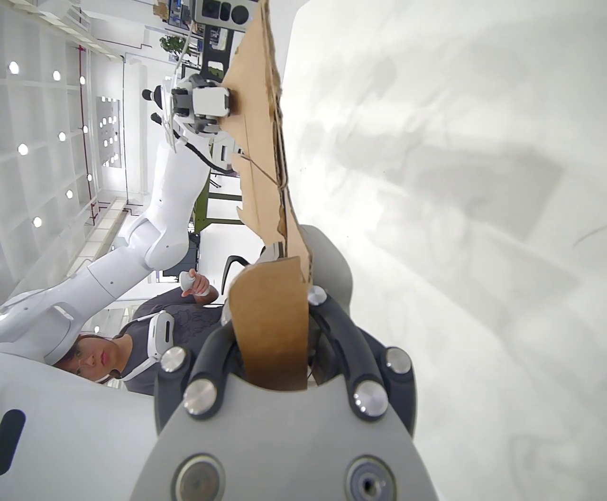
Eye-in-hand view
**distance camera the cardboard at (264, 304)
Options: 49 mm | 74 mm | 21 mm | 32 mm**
74 mm

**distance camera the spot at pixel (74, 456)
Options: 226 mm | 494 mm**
226 mm

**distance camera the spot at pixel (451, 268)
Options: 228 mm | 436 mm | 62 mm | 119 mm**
228 mm

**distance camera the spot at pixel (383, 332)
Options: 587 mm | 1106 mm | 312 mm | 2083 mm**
312 mm

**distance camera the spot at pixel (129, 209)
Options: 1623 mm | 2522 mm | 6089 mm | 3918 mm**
6089 mm

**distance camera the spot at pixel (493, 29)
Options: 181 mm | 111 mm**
181 mm

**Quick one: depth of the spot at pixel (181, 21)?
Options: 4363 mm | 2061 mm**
4363 mm

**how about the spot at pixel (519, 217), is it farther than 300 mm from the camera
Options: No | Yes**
No

